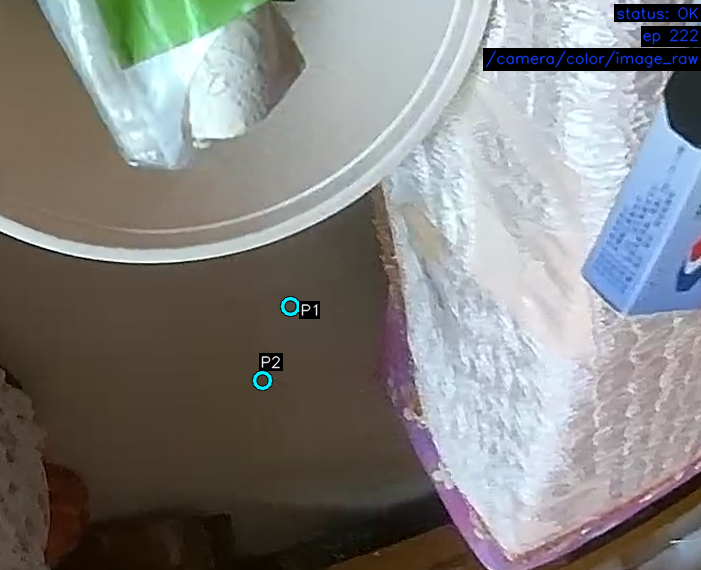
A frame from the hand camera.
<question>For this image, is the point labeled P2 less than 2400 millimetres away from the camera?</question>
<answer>yes</answer>
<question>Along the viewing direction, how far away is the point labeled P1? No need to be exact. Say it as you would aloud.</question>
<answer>nine hundred thirty-nine millimetres</answer>
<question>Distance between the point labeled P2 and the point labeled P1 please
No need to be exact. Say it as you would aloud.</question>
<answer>one hundred seventy-four millimetres</answer>
